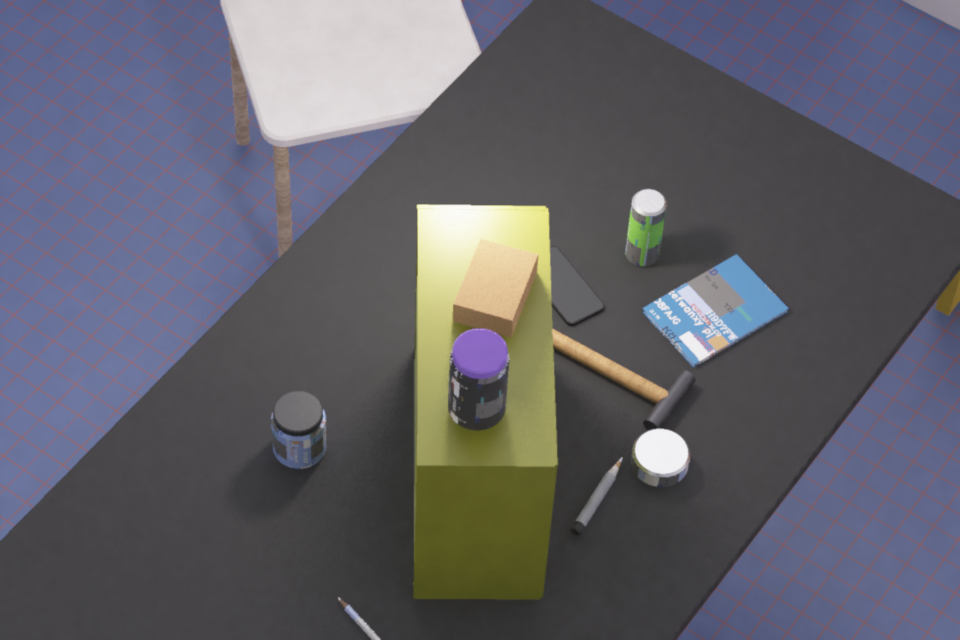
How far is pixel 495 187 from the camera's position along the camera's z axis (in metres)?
3.944

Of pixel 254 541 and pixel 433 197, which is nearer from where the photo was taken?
pixel 254 541

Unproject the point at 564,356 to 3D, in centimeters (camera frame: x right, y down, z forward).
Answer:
(12.9, 5.6, 375.3)

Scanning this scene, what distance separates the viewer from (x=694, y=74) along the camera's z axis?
4102mm

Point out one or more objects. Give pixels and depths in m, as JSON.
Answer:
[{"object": "jar", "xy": [298, 429], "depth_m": 3.540}, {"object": "phone", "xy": [571, 291], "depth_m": 3.816}]

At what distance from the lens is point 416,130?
4009 millimetres

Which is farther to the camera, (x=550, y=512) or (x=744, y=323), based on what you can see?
(x=744, y=323)

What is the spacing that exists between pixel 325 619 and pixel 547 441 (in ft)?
1.519

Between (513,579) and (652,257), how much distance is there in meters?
0.642

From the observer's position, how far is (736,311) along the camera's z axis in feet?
12.479

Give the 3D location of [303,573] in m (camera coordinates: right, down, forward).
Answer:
(-0.252, 0.362, 3.514)

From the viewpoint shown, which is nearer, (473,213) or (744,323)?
(473,213)

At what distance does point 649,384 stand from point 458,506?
51.3 centimetres

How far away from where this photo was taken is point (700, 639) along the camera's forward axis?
441.0 centimetres

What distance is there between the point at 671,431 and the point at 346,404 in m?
0.487

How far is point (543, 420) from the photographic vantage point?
326.3cm

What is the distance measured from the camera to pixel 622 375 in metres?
3.707

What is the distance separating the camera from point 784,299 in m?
3.832
